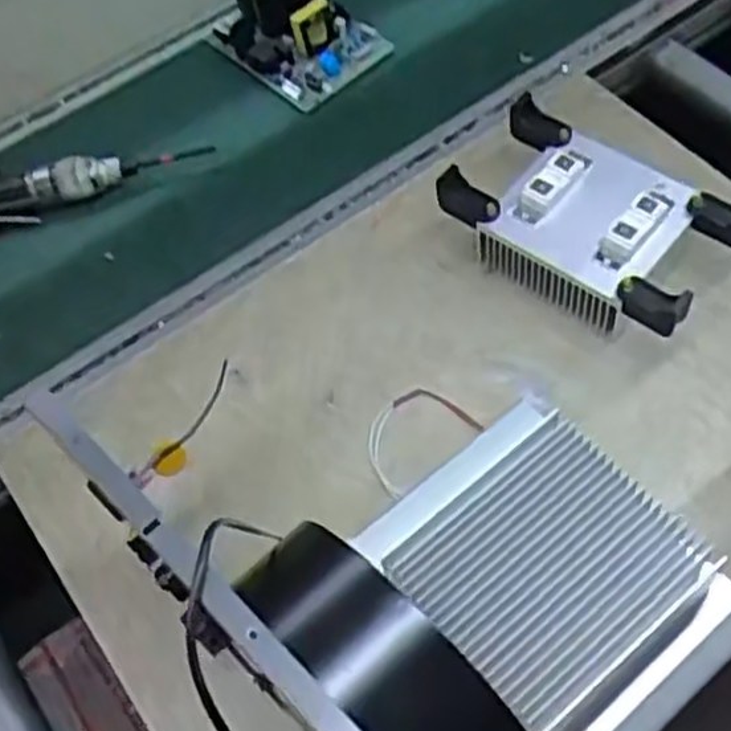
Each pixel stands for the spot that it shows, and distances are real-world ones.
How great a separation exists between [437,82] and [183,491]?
528 millimetres

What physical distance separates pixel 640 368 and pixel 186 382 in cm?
39.4

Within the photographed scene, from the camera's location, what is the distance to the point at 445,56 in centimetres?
102.2

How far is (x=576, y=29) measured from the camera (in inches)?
41.27

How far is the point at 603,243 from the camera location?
31.79 inches

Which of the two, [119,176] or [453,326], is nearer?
[453,326]

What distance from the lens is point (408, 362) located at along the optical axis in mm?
853

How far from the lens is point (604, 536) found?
61.6 centimetres

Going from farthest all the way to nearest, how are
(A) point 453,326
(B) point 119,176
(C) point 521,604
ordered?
1. (B) point 119,176
2. (A) point 453,326
3. (C) point 521,604

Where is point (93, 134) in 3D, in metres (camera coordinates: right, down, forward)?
(-0.280, -0.238, 1.011)

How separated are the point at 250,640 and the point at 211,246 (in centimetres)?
55.0

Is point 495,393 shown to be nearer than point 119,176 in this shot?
Yes

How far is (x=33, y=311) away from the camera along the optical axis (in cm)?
93.0

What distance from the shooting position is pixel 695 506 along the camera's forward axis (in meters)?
0.750

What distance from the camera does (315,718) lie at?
1.495ft

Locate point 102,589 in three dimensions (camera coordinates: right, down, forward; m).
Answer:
(-0.209, 0.179, 0.783)

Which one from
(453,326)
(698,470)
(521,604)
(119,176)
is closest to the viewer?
(521,604)

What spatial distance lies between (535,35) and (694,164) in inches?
8.84

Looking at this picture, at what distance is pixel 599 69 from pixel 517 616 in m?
0.639

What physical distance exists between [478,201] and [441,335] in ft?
0.401

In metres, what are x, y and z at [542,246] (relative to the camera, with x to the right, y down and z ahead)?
(0.151, -0.101, 0.825)

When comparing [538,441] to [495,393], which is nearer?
[538,441]

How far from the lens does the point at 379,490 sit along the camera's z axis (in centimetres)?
79.0
